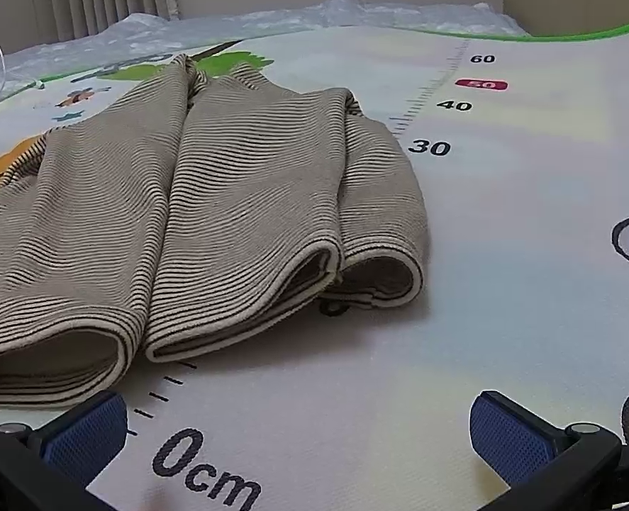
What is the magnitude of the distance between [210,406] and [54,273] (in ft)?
0.400

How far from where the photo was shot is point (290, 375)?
0.194 metres

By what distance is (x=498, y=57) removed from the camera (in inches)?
22.98

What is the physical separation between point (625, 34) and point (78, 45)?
4.164 feet

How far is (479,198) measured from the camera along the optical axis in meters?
0.305

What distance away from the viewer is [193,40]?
0.973 m

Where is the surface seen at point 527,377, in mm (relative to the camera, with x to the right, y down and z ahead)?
(79, 45, 181)

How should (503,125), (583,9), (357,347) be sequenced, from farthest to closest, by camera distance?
(583,9), (503,125), (357,347)

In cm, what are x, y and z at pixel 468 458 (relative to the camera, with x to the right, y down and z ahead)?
(5.0, 6.4, 15.4)

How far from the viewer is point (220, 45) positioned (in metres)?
0.833

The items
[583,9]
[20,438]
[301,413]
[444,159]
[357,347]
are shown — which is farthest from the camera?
[583,9]

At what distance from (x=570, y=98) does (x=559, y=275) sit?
0.303 meters

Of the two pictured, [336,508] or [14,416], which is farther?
[14,416]

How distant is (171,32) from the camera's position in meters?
1.139

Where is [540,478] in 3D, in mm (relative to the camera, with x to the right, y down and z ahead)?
(35, 34, 71)

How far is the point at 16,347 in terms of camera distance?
0.172 metres

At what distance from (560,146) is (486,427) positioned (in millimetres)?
313

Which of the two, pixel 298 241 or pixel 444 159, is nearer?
pixel 298 241

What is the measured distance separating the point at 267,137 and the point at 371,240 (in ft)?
0.561

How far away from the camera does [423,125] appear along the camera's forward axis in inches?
16.21

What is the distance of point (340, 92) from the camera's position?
379 mm

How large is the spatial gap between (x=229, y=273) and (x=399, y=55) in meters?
0.505

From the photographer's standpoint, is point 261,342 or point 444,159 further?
point 444,159
